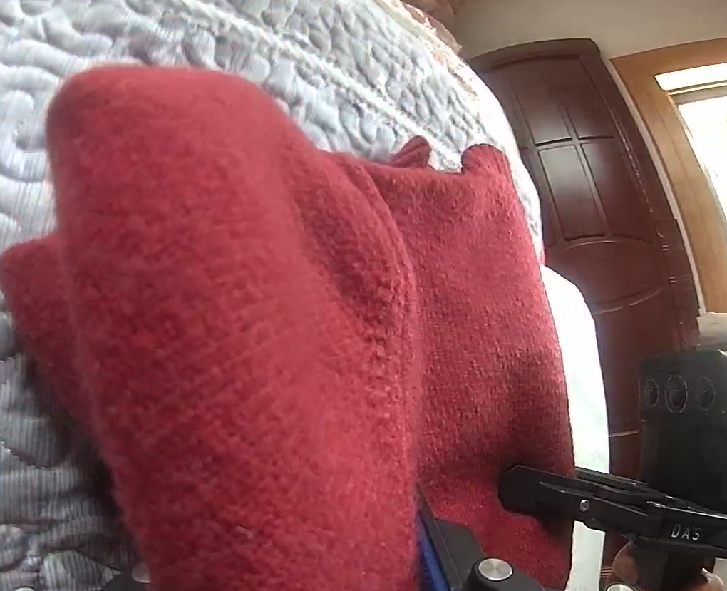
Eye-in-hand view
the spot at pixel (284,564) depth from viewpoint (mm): 57
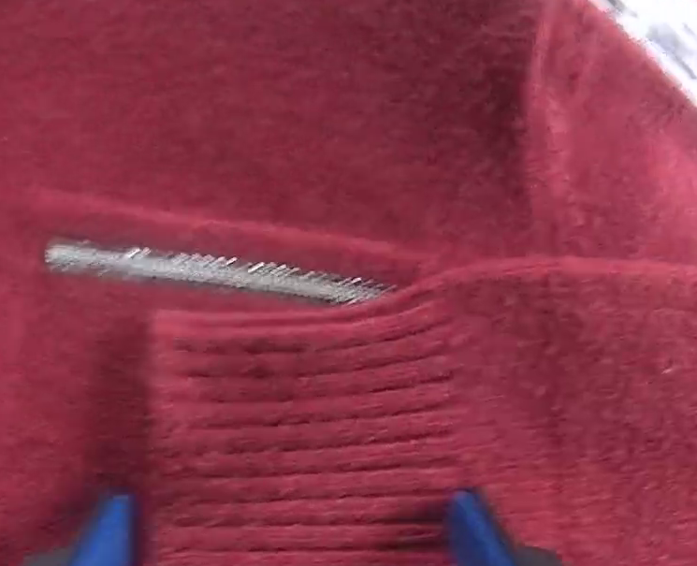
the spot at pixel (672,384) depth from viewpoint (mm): 124
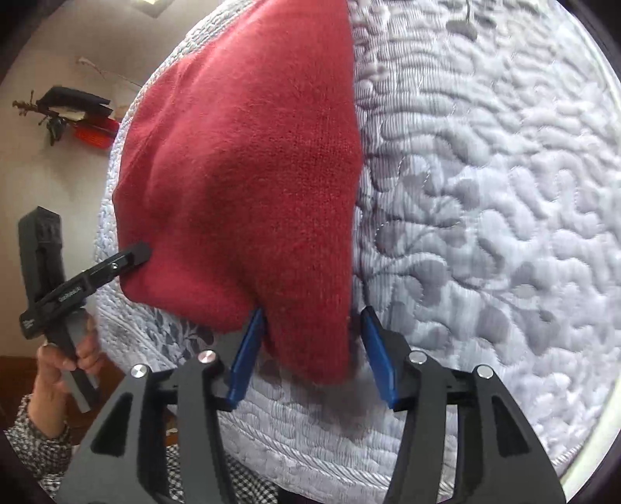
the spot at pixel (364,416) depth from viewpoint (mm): 115
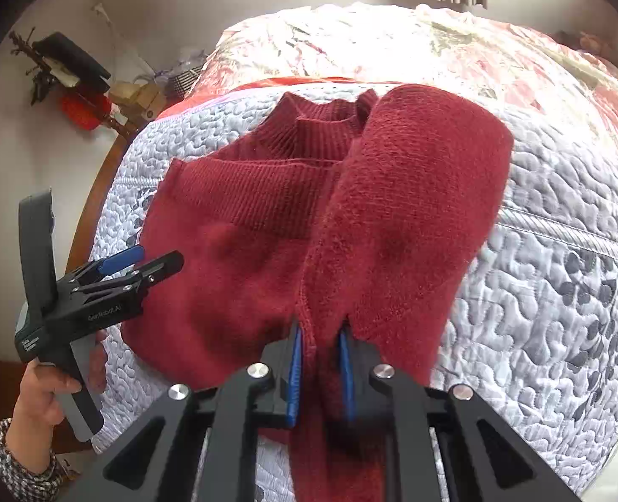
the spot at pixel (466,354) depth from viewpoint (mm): 156
